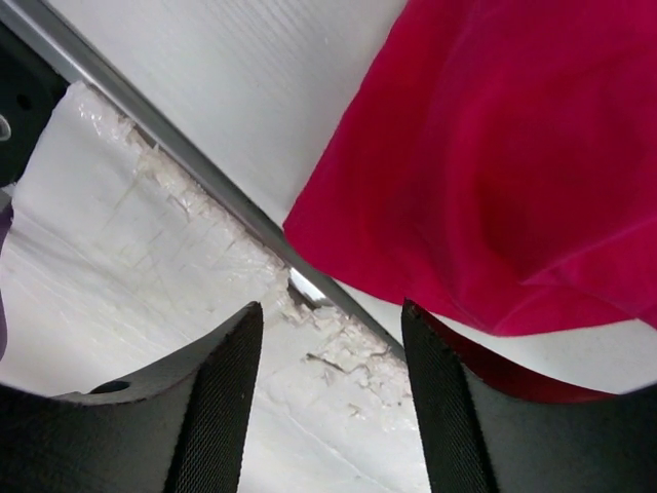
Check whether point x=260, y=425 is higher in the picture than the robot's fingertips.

No.

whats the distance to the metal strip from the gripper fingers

Close to 16.2 centimeters.

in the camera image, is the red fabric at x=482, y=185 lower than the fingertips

No.

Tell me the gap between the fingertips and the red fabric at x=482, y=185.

It measures 6.8 centimeters.

